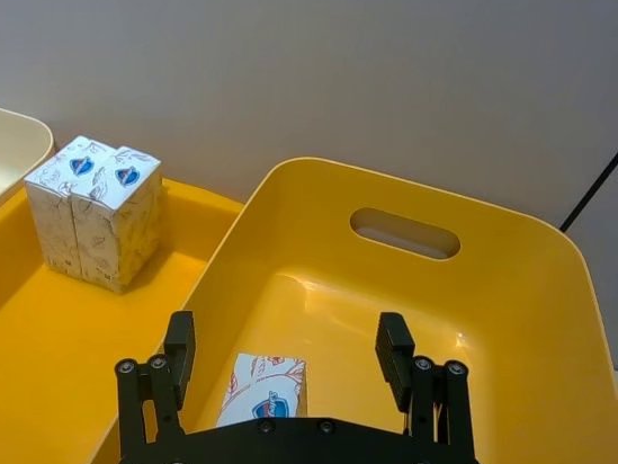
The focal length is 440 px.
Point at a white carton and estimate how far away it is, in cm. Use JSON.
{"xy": [266, 389], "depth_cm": 20.8}
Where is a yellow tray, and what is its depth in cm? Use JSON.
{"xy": [11, 345], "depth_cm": 32.0}
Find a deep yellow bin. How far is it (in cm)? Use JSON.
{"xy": [294, 285], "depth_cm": 37.7}
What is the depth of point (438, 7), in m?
0.228
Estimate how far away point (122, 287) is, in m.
0.351
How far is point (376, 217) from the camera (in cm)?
33.1
